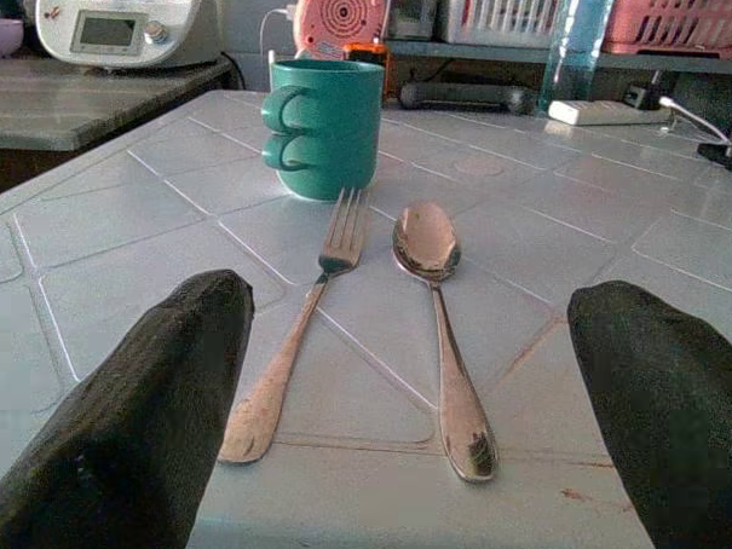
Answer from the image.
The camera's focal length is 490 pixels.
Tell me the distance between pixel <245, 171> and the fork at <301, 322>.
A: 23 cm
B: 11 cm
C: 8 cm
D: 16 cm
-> A
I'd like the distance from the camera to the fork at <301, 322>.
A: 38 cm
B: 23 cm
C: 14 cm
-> B
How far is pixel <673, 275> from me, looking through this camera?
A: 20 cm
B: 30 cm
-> B
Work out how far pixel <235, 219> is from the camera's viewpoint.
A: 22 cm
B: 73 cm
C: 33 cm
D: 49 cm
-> C
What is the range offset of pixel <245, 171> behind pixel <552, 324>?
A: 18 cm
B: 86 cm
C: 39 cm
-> A
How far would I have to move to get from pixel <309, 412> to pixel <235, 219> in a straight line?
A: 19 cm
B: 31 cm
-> A
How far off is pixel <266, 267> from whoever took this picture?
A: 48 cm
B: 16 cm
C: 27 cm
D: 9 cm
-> C
